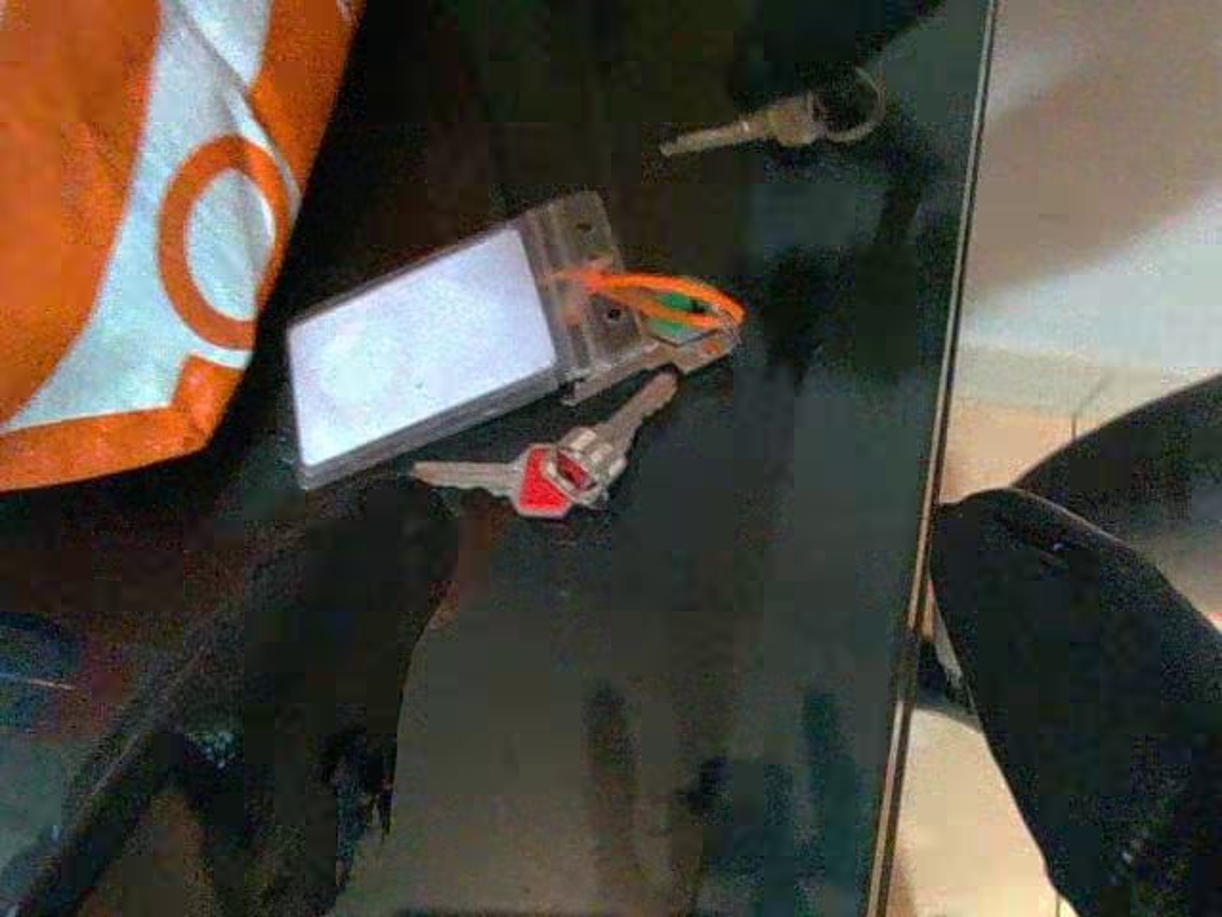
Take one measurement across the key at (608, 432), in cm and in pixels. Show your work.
Real size ~ 3.7 cm
Opposite edges: (564, 492), (643, 386)
Size in the image = sqrt((643 - 564)**2 + (492 - 386)**2) = 132 px
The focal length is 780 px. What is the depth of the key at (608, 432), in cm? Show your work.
Distance from the camera = focal length * real size / size in the image = 780 * 3.7 / 132 = 21.9 cm
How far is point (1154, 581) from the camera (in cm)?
7.1
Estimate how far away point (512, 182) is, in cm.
25.3
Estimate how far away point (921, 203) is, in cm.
23.1
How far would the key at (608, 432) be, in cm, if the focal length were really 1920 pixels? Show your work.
Distance from the camera = focal length * real size / size in the image = 1920 * 3.7 / 132 = 53.8 cm
